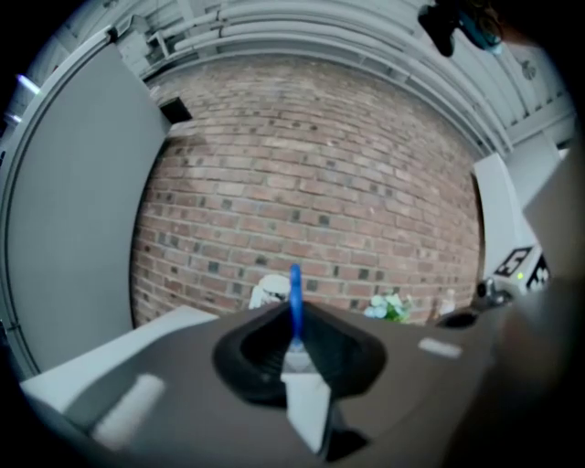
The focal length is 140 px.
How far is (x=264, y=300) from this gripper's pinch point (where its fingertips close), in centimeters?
28.5

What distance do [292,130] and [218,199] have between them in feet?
1.393

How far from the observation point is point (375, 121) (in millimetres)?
548

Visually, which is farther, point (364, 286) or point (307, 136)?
point (307, 136)

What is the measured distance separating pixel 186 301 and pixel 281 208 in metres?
0.513

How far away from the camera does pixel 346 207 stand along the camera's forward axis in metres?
0.490

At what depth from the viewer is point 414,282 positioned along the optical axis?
1.577 feet

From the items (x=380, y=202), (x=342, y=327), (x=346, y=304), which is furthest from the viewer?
(x=380, y=202)

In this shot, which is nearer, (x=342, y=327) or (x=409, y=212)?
(x=342, y=327)

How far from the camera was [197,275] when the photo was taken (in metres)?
0.438

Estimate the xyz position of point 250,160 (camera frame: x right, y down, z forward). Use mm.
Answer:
(-167, -291, 489)

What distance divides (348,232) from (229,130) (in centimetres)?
67.1

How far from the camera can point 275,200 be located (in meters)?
0.478

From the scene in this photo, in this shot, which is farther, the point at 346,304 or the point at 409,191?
the point at 409,191

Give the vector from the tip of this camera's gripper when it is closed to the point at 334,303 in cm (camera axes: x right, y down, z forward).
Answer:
(13.8, 19.4, 34.6)

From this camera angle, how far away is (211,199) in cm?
46.7

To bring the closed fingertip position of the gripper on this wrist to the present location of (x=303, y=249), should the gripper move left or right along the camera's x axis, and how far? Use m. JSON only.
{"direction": "right", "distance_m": 0.028}

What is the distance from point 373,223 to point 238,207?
51.2cm

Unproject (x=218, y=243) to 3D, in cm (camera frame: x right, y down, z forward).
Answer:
(-26.9, 3.2, 45.4)

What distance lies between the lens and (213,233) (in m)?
0.456

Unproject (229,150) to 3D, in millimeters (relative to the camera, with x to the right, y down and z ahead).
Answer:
(-263, -350, 489)

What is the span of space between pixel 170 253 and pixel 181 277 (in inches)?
4.18

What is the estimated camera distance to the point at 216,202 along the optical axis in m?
0.467

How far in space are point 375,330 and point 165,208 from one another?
71.8cm

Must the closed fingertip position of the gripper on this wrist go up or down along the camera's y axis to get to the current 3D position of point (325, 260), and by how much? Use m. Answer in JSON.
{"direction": "down", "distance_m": 0.039}

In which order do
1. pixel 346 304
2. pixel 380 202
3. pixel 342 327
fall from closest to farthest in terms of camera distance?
pixel 342 327
pixel 346 304
pixel 380 202

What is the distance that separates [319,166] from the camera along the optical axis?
0.499 meters
